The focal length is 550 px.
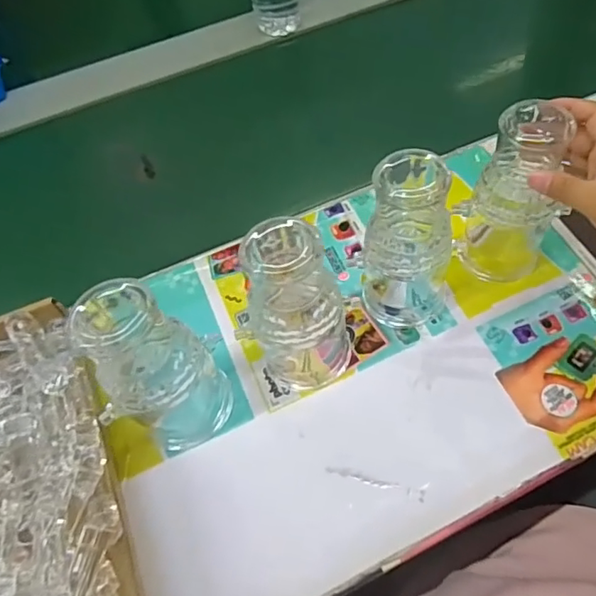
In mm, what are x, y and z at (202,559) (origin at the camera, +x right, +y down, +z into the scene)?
(-70, 199, 442)

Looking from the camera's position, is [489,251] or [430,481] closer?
[430,481]

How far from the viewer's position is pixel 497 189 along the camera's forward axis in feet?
1.415

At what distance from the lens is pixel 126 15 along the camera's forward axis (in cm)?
107.7

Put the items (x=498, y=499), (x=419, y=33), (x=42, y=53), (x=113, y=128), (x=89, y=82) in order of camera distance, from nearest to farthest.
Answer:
(x=498, y=499), (x=113, y=128), (x=89, y=82), (x=419, y=33), (x=42, y=53)

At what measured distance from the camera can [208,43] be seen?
791mm

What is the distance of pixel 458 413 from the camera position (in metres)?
0.462

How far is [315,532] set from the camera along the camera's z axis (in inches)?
17.43

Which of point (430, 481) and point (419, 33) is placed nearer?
point (430, 481)

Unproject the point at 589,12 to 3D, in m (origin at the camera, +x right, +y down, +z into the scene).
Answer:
(0.476, -0.464, 0.823)

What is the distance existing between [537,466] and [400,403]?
0.120 m

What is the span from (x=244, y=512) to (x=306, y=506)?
4.9cm

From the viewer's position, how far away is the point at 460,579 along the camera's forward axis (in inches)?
19.49

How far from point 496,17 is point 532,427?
773 millimetres

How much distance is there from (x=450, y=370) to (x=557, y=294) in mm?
133

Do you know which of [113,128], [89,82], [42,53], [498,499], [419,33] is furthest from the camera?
[42,53]

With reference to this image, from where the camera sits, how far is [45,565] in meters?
0.406

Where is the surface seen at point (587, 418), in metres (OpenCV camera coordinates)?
(0.244, 0.101, 0.444)

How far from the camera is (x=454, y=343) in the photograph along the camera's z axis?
49.1cm

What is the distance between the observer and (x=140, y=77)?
801mm

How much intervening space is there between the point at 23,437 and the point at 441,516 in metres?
0.335

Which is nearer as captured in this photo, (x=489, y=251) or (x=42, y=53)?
(x=489, y=251)

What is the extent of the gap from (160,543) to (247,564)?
0.228 ft
